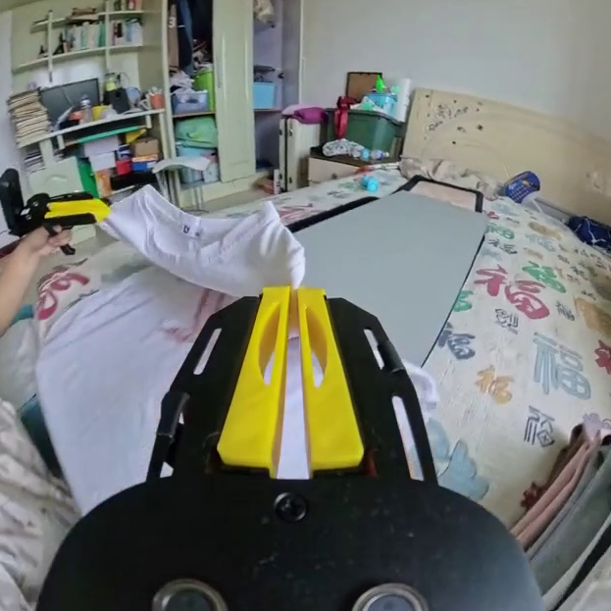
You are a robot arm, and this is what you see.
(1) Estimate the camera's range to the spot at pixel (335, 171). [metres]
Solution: 2.30
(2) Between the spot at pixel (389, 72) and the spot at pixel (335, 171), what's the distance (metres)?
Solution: 1.29
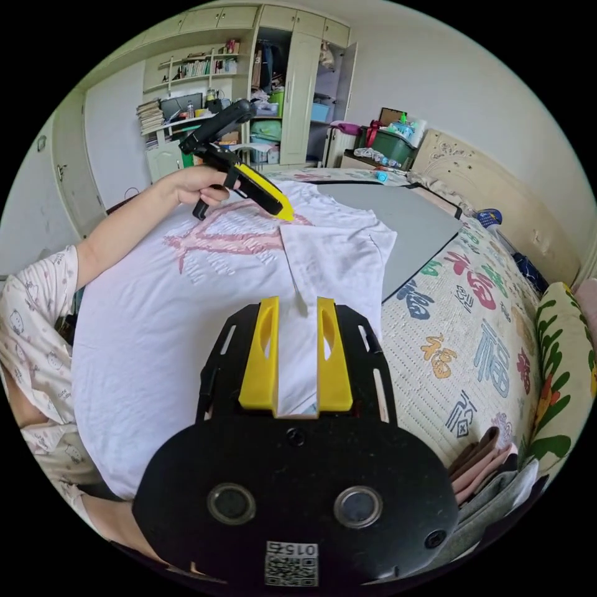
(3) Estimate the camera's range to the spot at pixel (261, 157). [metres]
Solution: 2.35
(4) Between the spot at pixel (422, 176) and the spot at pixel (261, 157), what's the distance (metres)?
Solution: 2.50
